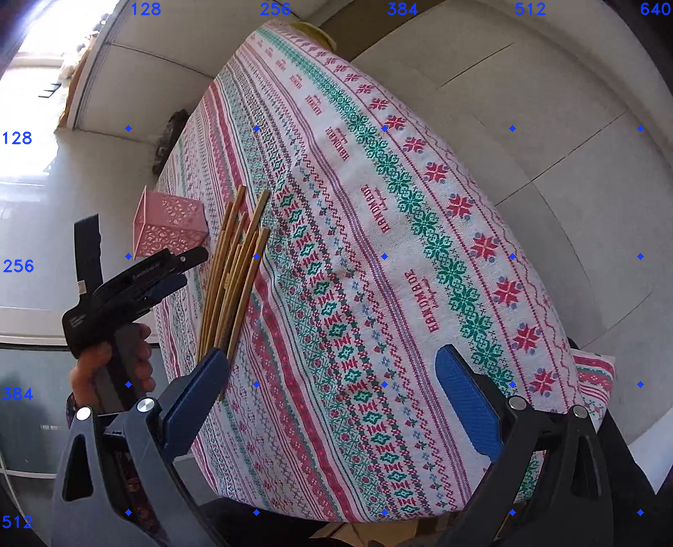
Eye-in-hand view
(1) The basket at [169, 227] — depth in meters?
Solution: 0.292
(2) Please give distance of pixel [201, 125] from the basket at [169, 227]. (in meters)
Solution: 0.272
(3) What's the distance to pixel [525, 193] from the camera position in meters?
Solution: 0.348
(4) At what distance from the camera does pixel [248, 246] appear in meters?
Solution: 0.265
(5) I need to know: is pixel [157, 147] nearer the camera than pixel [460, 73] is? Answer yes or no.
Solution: no
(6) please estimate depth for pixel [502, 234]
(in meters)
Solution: 0.129
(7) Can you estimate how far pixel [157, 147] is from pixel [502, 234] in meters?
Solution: 1.298
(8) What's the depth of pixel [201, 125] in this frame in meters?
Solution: 0.410
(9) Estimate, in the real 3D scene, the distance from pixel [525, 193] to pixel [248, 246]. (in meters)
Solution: 0.456
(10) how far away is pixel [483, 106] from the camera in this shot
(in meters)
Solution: 0.377
